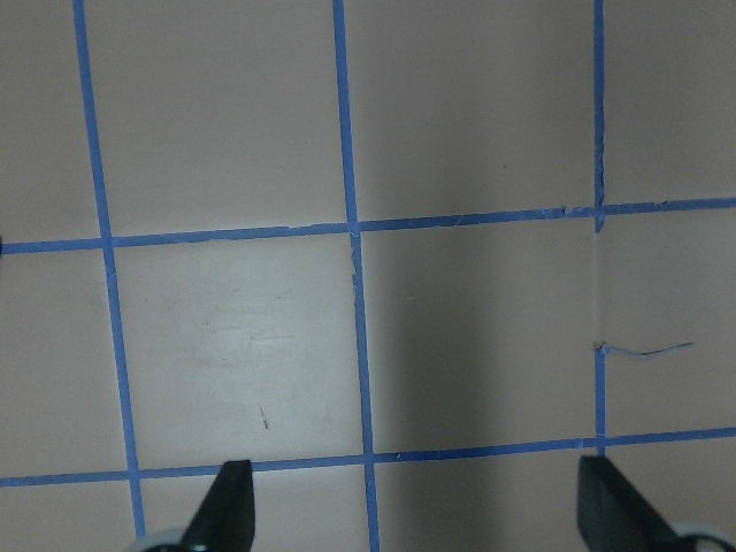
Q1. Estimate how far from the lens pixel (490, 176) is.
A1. Approximately 20.4 inches.

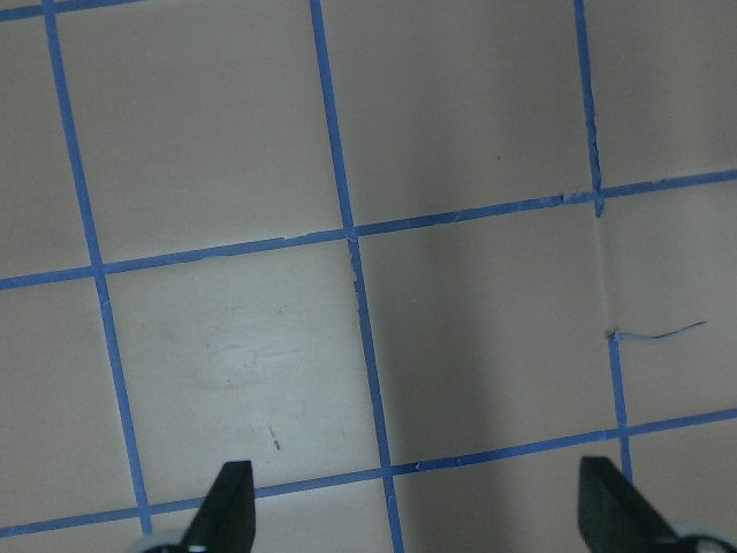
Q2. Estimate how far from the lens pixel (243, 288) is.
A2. Approximately 20.1 inches.

